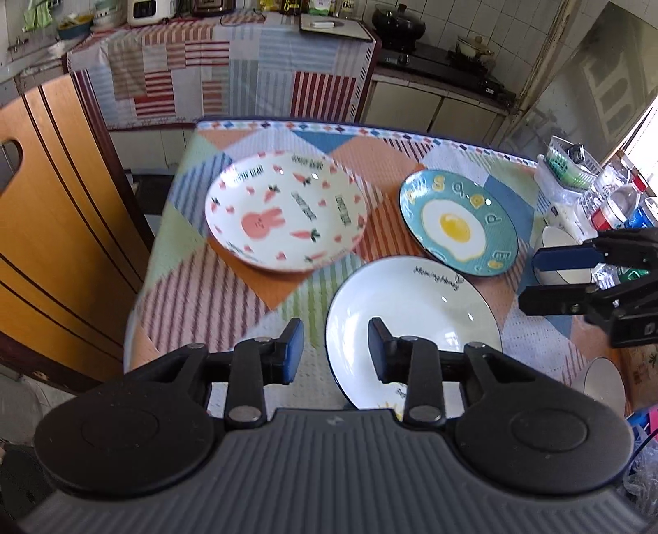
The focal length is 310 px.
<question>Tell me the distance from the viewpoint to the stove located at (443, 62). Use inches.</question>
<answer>45.6 inches</answer>
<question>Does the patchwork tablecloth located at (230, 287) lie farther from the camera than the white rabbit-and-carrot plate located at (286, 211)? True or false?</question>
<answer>False</answer>
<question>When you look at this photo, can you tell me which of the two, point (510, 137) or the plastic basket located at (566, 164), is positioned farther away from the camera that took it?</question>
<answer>Point (510, 137)</answer>
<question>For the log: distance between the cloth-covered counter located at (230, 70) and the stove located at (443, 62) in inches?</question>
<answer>37.2 inches</answer>
